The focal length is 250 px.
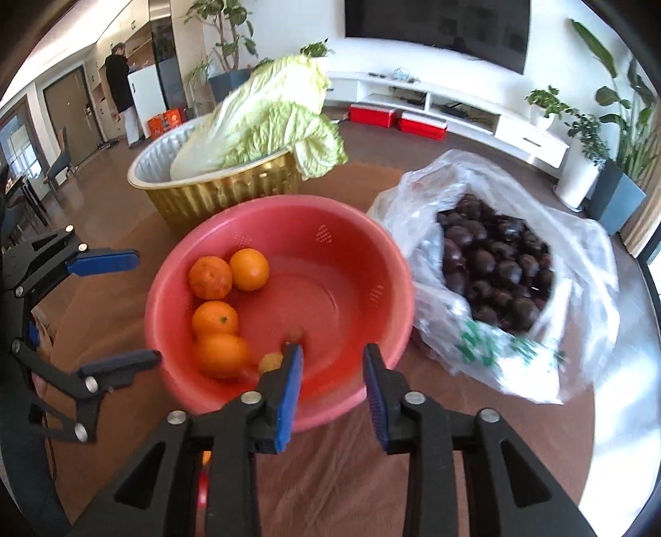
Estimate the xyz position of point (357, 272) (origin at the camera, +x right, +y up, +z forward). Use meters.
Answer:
(0.021, 0.011, 0.210)

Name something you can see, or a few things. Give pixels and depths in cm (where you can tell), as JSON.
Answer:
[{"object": "red basin", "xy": [372, 236], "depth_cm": 19.1}, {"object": "yellowish tomato", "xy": [270, 362]}, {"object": "gold bowl", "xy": [231, 194], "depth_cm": 22.3}, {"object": "small red tomato", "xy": [296, 333], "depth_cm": 19.0}]

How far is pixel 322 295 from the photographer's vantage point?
0.734 ft

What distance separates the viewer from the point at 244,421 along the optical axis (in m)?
0.065

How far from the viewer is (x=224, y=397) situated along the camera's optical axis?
12.8 cm

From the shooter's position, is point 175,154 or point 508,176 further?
point 175,154

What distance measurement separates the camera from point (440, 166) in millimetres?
214

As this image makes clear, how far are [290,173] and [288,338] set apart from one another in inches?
6.97

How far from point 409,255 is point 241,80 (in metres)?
2.375

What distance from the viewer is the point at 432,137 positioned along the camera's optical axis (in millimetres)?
1518

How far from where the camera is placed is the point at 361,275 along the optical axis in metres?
0.204

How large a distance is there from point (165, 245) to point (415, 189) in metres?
0.298

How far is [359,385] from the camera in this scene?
0.125m

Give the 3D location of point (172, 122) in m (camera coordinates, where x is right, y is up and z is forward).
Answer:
(-1.602, 1.655, 1.770)

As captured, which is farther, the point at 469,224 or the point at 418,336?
the point at 469,224

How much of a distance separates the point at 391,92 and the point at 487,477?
2200mm

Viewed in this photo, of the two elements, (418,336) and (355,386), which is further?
(418,336)

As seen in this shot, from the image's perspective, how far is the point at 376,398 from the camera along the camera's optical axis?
8.3 centimetres
